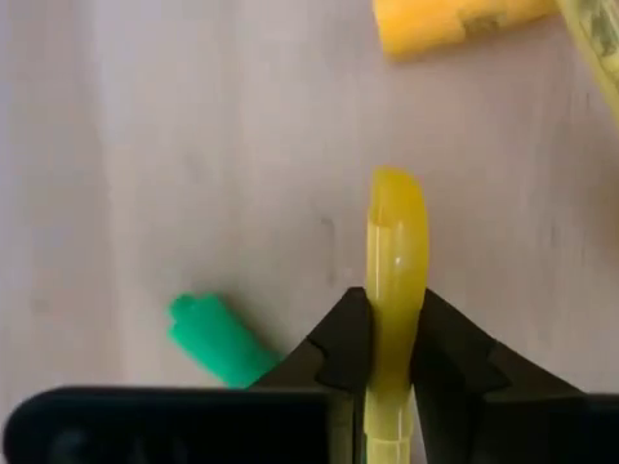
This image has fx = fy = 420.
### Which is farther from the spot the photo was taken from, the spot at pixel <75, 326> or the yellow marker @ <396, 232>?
spot at pixel <75, 326>

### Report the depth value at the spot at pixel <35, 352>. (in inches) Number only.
6

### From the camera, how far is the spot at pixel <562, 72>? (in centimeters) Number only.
10

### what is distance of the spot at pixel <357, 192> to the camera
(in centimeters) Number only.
11

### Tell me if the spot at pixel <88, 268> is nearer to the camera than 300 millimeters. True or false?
True

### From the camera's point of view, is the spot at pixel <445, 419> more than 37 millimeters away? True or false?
True

